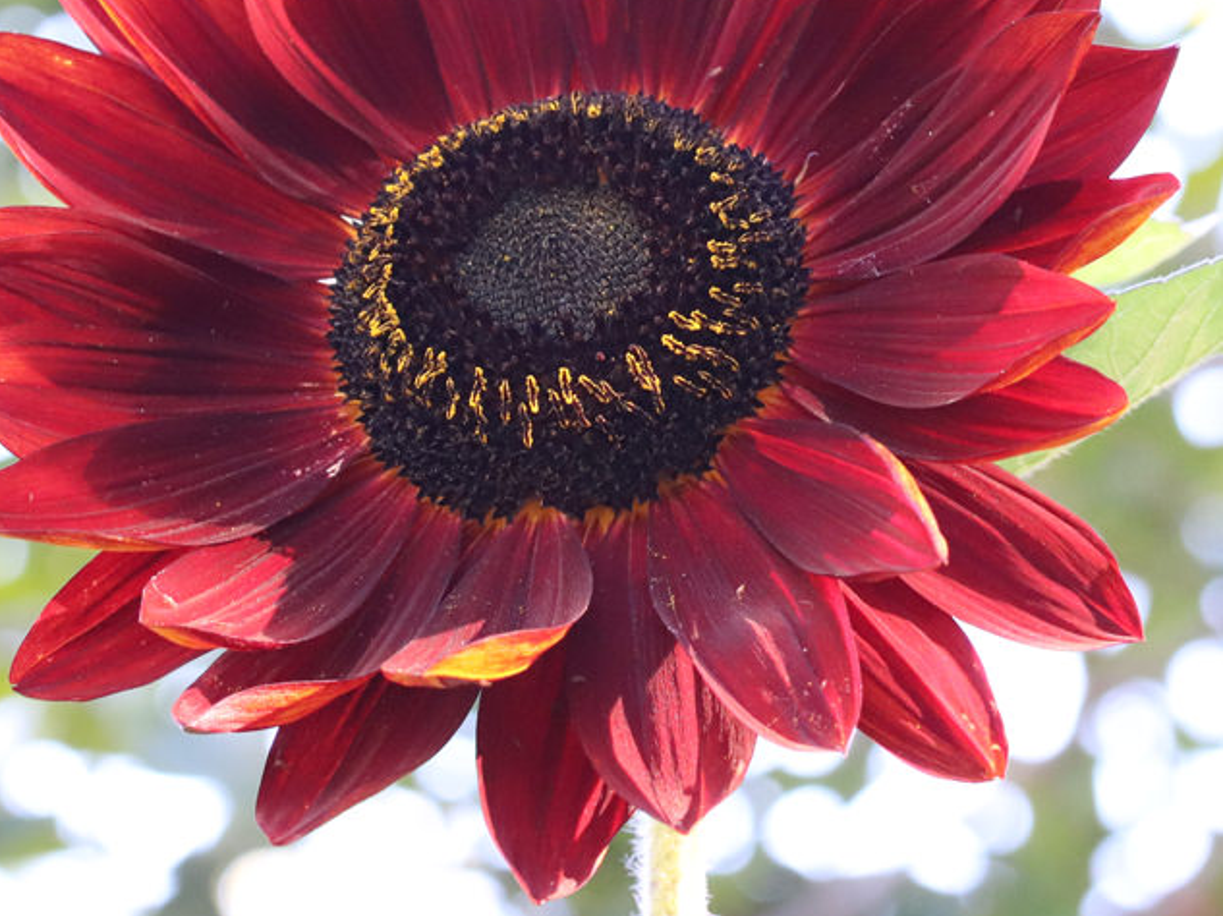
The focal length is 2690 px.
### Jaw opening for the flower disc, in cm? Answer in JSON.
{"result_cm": 5.6}

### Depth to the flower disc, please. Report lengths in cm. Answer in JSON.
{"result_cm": 31.8}

